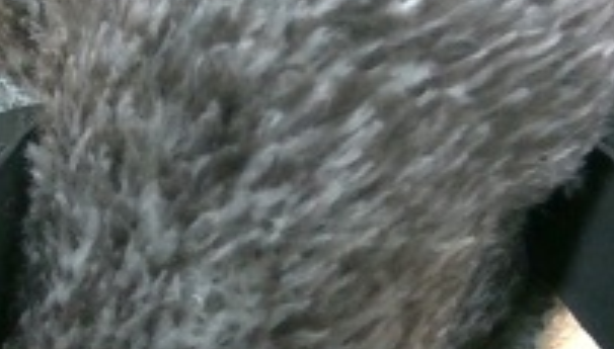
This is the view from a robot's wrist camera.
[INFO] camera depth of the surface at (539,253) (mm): 102
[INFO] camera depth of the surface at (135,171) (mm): 72
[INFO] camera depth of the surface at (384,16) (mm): 67
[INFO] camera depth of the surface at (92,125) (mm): 74
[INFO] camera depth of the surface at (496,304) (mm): 101
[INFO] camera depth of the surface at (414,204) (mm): 75
